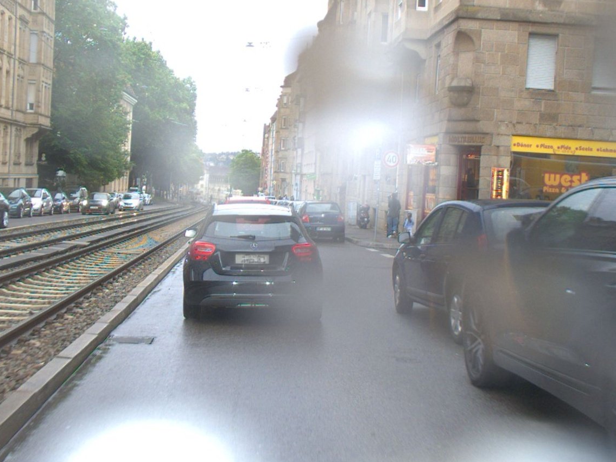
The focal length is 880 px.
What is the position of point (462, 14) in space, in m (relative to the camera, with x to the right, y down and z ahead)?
(5.05, -6.74, 28.76)

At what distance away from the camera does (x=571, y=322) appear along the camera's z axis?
5599 millimetres

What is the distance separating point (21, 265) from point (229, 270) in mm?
8425

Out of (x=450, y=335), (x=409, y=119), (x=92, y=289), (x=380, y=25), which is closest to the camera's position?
(x=450, y=335)

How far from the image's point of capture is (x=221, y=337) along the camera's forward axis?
10117mm

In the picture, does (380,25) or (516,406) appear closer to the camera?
(516,406)

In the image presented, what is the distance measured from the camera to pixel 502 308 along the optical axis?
274 inches

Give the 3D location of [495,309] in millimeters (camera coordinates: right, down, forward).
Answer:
(1484, 590, 7073)

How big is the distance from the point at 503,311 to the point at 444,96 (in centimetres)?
2444

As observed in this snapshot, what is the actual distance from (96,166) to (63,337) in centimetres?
6641

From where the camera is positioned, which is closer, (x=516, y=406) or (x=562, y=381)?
(x=562, y=381)

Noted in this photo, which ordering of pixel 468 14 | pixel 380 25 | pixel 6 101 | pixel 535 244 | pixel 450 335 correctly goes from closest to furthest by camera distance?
pixel 535 244, pixel 450 335, pixel 468 14, pixel 380 25, pixel 6 101

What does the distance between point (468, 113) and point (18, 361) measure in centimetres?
2341

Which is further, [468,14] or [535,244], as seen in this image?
[468,14]

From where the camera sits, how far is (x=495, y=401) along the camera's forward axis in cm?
693

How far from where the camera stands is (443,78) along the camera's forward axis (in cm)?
3109

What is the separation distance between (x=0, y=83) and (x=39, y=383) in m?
55.0

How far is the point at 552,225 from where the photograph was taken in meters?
6.59

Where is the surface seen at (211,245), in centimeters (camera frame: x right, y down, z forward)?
(-115, 17, 1044)

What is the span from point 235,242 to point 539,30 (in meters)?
21.5

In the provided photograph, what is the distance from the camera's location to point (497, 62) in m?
29.0

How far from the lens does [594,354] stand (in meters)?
5.26

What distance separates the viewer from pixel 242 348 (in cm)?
904
